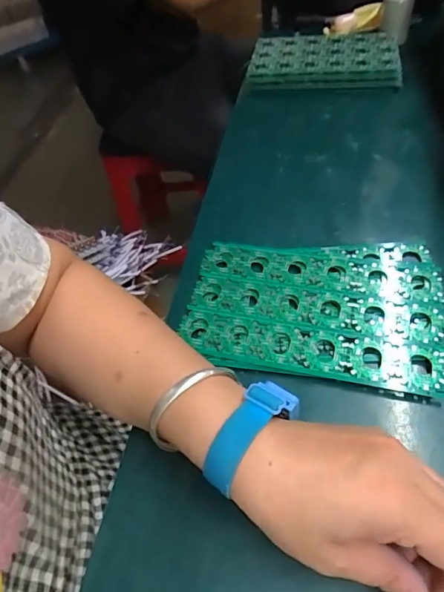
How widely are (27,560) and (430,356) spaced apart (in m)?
0.281

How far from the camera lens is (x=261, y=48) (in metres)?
0.663

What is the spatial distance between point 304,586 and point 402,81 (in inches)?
25.19

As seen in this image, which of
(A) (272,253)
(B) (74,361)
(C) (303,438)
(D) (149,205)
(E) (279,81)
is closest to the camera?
(C) (303,438)

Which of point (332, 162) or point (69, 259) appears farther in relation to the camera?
point (332, 162)

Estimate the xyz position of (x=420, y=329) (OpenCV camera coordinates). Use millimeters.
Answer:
(154, 26, 326)

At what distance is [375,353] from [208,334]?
13.0cm

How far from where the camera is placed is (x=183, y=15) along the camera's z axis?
35.35 inches

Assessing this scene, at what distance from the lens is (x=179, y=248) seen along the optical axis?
3.292ft

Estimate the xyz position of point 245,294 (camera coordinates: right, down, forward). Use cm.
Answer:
(2.0, -0.1, 36.8)

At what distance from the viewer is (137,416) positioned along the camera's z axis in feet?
0.901

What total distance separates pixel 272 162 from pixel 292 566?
426 mm

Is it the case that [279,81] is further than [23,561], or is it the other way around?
[279,81]

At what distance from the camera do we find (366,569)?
20.4cm

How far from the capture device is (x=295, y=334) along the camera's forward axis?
1.097 ft

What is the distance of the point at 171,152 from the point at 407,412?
0.842 metres

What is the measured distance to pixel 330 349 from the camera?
32.8 centimetres

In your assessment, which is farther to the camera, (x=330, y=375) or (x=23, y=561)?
(x=330, y=375)

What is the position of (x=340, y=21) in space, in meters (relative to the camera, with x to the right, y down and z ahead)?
(0.205, -0.475, 0.729)

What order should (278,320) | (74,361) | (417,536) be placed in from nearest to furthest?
(417,536) → (74,361) → (278,320)

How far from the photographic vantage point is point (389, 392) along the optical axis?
31.0 centimetres

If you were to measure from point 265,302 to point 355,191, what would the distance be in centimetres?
16.5

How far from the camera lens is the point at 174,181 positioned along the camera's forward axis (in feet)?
4.878
